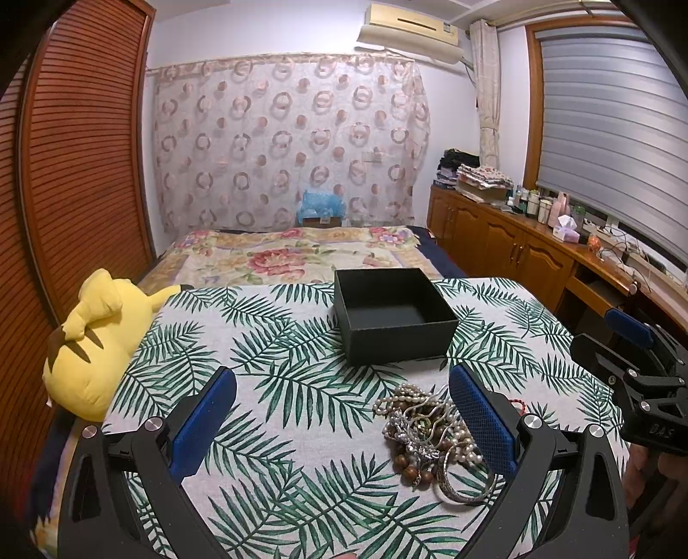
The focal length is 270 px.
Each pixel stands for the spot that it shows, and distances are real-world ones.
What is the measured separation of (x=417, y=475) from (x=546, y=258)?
1.39 m

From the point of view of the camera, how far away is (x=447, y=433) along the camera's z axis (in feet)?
0.69

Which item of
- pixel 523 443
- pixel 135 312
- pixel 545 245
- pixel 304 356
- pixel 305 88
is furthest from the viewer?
pixel 305 88

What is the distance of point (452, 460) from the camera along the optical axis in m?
0.19

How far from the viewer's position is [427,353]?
30.0 cm

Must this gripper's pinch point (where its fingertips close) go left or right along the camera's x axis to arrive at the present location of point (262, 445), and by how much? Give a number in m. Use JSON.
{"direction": "left", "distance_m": 0.073}

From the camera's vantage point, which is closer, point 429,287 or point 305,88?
point 429,287

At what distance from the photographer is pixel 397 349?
0.29m

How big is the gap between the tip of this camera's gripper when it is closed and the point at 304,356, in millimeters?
183

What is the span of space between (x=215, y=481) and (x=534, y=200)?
2038 mm

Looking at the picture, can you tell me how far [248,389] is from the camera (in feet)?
0.84

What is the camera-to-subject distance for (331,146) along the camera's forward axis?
1875mm

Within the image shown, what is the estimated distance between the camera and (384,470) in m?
0.19

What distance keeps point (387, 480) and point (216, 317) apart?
1.006 ft

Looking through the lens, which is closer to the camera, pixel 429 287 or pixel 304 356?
pixel 304 356

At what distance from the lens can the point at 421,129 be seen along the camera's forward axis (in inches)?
73.27

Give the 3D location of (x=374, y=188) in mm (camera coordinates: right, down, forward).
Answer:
(255, -870, 2081)

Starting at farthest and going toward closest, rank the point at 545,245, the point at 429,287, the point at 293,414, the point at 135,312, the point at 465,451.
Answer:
the point at 545,245, the point at 135,312, the point at 429,287, the point at 293,414, the point at 465,451

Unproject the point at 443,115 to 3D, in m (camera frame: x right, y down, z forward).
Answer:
(0.875, -1.550, 1.811)

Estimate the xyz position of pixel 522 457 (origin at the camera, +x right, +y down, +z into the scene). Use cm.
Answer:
(4.8, 4.4, 4.9)

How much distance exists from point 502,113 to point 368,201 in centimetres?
145.5

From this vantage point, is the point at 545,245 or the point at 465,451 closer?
the point at 465,451

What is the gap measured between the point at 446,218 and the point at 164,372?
2178 mm

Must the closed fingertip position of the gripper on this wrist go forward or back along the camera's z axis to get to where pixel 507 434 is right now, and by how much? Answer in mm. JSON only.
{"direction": "back", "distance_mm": 69}

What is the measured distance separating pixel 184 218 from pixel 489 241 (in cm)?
234.7

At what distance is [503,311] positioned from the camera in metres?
0.40

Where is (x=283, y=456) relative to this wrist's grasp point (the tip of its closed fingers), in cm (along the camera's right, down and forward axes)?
(-5.3, 10.9, 6.6)
